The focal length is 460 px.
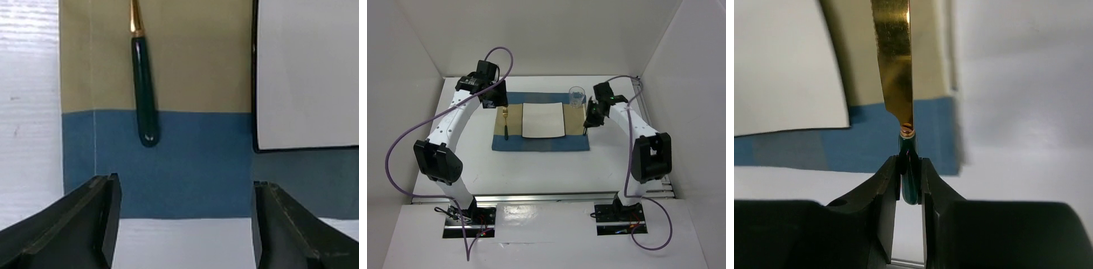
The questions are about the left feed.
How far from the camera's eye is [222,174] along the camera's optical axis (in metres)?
0.369

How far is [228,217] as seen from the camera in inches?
14.92

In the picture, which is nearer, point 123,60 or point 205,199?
point 123,60

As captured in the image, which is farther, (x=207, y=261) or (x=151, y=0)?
(x=207, y=261)

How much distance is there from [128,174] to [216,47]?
120mm

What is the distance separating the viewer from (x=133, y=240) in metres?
0.385

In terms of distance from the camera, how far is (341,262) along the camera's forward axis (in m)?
0.080

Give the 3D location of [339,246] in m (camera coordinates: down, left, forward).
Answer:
(0.022, -0.031, 0.088)

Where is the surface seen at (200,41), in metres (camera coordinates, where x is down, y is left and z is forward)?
(-0.069, -0.016, 0.342)

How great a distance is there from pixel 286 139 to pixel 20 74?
0.674 ft

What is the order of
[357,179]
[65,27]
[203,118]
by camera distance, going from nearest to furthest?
1. [65,27]
2. [203,118]
3. [357,179]

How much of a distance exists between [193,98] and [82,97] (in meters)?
0.083

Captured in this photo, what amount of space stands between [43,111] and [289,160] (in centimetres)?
19.6

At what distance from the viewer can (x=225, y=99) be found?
35.5 cm

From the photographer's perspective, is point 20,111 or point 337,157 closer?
point 20,111

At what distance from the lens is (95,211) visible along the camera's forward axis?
0.132 metres

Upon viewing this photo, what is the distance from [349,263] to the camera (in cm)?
7.9

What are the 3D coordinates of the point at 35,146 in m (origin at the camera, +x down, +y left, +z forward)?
(0.009, 0.109, 0.355)

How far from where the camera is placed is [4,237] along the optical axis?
0.317 feet

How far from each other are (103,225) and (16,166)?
0.240 m

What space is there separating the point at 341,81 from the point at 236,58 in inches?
3.42

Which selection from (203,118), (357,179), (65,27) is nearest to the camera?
(65,27)

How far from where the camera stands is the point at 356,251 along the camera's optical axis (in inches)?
3.38
